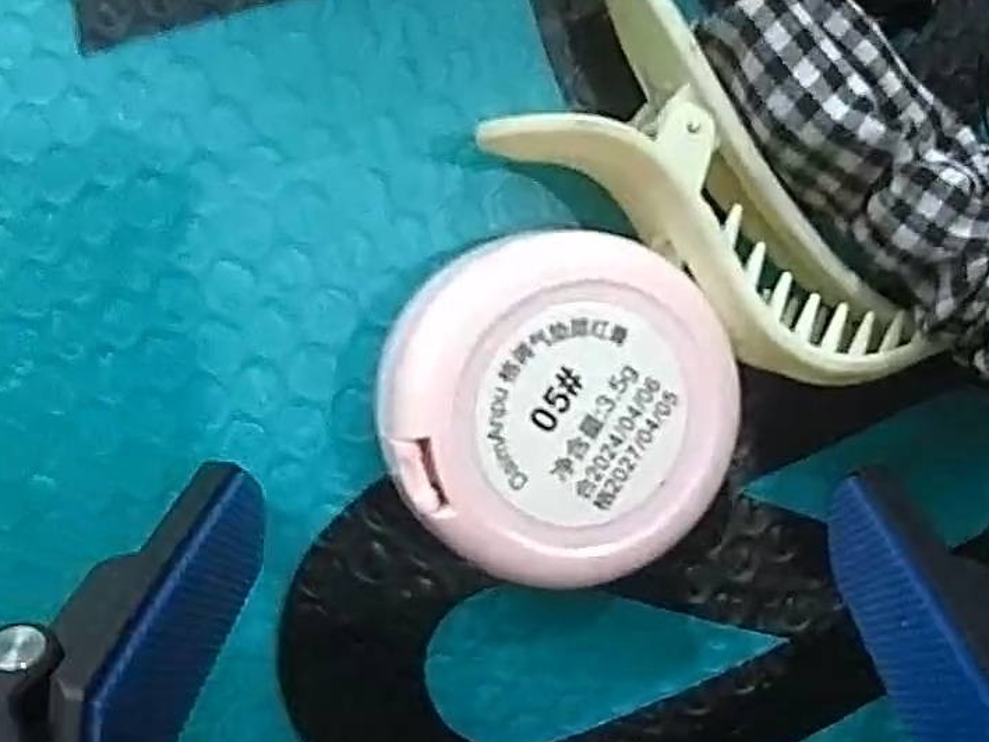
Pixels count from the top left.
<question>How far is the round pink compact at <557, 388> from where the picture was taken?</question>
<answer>11.7cm.</answer>
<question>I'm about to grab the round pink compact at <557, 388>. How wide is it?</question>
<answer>5.3cm.</answer>
